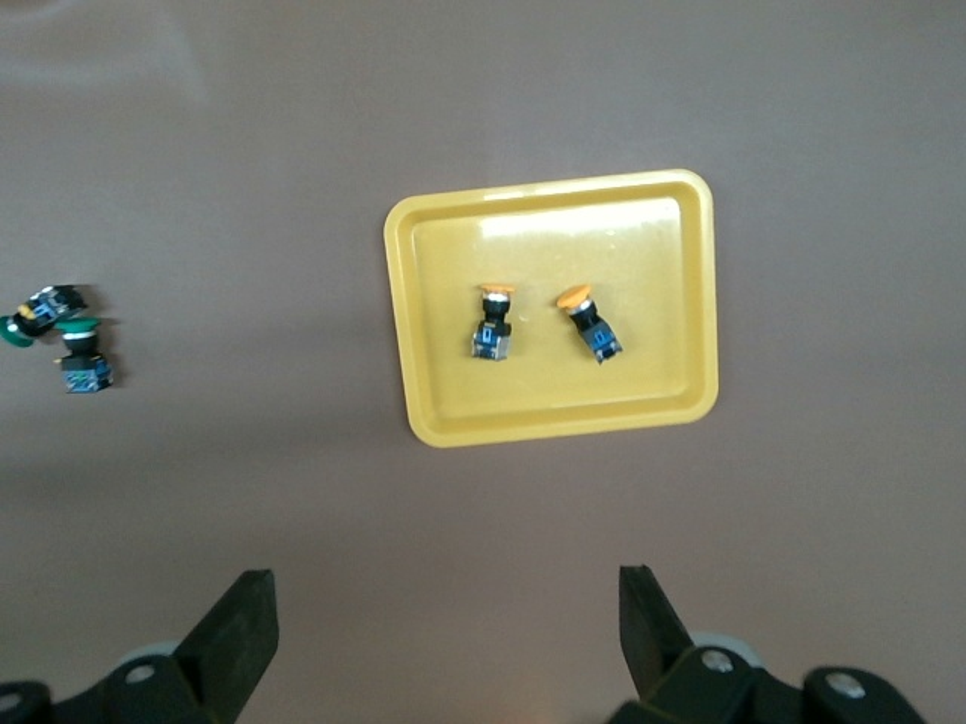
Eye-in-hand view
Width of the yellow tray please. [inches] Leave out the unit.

13.0

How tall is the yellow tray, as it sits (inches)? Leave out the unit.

1.0

